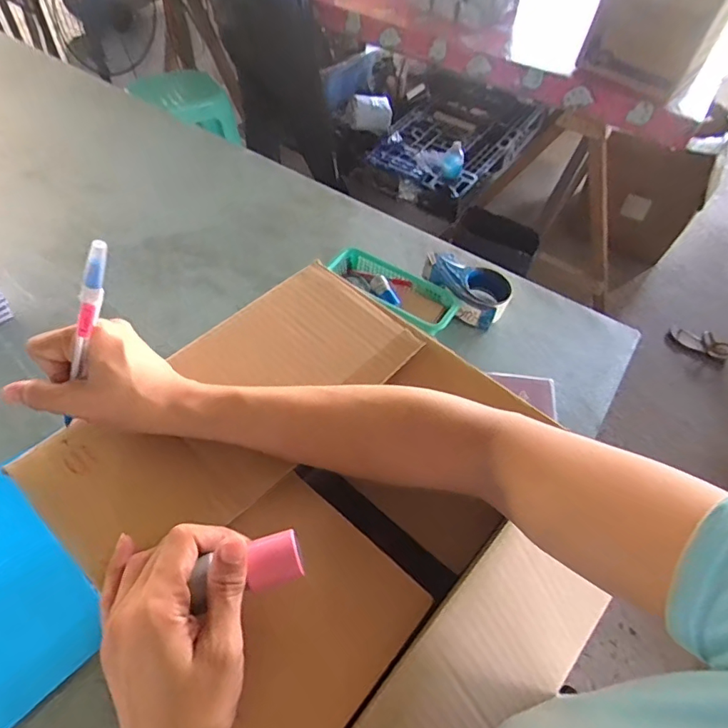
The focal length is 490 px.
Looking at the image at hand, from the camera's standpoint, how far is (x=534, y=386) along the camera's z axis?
77.2cm

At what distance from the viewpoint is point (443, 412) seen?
325 mm

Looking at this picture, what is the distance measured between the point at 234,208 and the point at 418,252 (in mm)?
388

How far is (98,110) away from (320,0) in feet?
3.524

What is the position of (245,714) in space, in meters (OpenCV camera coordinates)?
(-0.065, 0.191, 0.270)

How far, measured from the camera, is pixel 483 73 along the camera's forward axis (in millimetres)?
1626

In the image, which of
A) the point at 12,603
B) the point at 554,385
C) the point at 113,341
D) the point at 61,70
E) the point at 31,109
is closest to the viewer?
the point at 113,341

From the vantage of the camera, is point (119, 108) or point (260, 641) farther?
point (119, 108)

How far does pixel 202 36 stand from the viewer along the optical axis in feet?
7.641

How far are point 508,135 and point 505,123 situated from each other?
0.058 meters

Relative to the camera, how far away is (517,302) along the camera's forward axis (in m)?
0.879

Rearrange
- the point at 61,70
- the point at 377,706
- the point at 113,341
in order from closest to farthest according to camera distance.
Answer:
the point at 377,706, the point at 113,341, the point at 61,70

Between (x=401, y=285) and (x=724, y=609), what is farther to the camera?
(x=401, y=285)

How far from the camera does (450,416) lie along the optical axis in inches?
12.75

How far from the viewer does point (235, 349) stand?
0.416 metres

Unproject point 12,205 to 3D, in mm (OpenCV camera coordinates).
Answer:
(-717, -324, 1009)

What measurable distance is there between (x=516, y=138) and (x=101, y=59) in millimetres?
1943

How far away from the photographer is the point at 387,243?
100.3 cm

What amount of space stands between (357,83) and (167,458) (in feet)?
8.563

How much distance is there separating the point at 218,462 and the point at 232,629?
0.444 feet

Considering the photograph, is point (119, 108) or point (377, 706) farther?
point (119, 108)

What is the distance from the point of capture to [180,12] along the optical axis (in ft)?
7.338

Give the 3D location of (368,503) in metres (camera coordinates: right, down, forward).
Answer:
(0.004, 0.111, 0.394)
